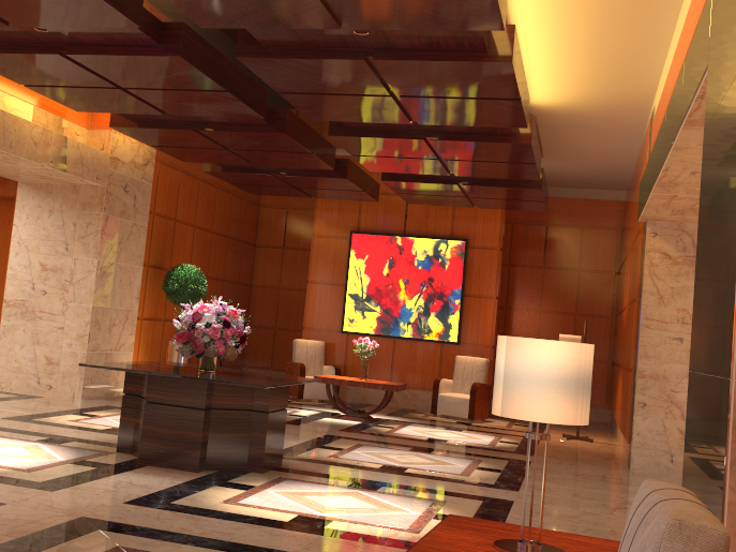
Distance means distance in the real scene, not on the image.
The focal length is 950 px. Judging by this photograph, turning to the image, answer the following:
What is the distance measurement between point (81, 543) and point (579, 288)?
45.1ft

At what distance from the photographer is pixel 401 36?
6.88 metres

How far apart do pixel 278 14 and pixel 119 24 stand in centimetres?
132

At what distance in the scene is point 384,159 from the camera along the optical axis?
11.4 meters

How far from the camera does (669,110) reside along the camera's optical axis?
725cm

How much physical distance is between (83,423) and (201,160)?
4.37 meters

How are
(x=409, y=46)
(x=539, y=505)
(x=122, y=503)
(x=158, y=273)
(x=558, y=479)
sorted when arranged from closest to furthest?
(x=122, y=503), (x=409, y=46), (x=539, y=505), (x=558, y=479), (x=158, y=273)

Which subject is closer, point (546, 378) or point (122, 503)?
point (546, 378)

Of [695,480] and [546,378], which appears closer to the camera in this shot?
[546,378]

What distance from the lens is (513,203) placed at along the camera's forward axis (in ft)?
46.1

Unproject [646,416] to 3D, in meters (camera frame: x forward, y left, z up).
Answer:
(10.49, -2.99, -1.51)

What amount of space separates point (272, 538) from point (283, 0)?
10.9 ft

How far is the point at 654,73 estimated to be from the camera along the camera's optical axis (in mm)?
10026

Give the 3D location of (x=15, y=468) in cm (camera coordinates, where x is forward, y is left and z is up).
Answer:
(676, 254, -139)

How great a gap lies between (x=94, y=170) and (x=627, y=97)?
256 inches

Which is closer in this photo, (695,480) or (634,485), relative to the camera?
(695,480)

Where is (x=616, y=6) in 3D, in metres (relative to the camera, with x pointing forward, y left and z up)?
(8.16, -2.12, 2.30)

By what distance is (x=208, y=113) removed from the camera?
9610 mm

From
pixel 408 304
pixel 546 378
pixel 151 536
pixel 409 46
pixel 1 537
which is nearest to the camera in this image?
pixel 546 378

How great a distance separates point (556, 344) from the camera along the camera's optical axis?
327 centimetres

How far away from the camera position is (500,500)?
7.70 m

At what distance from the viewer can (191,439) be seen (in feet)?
24.5

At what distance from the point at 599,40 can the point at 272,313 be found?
35.6 ft
